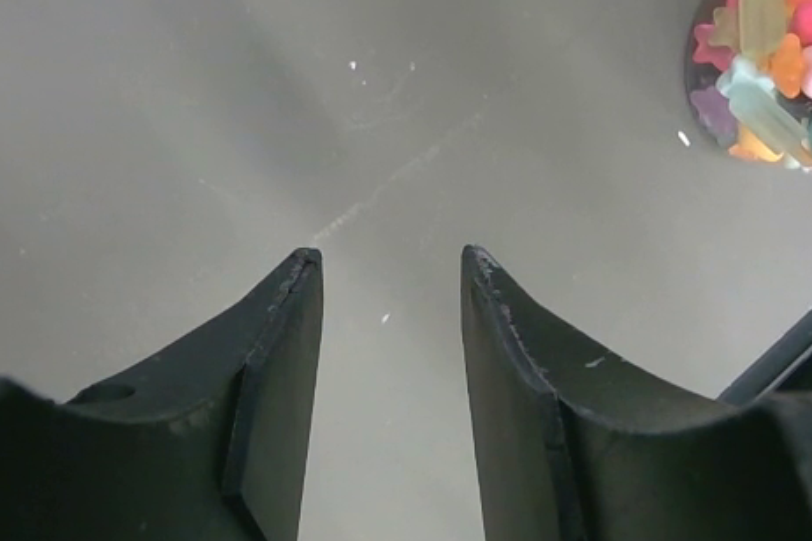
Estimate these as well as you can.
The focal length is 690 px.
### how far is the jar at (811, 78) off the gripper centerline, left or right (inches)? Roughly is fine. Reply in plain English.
That's 5 inches to the right.

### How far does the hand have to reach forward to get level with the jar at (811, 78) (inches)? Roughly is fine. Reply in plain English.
4 inches in the pointing direction.

